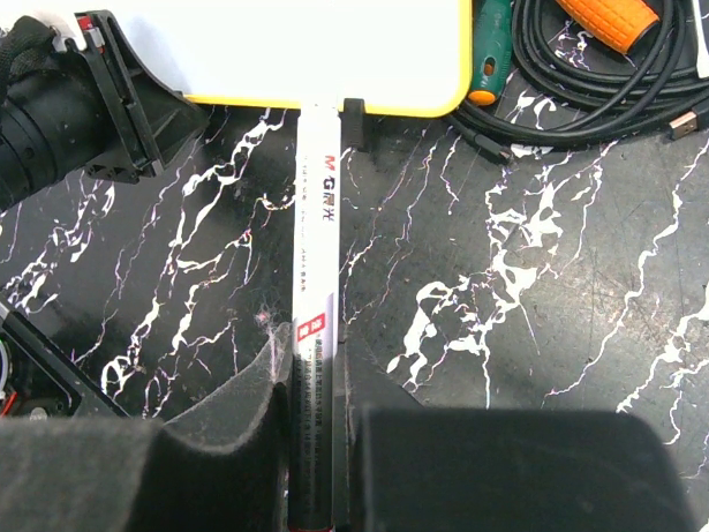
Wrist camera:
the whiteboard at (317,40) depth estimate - 299 millimeters
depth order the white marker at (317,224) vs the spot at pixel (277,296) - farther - the spot at pixel (277,296)
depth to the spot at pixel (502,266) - 309 millimeters
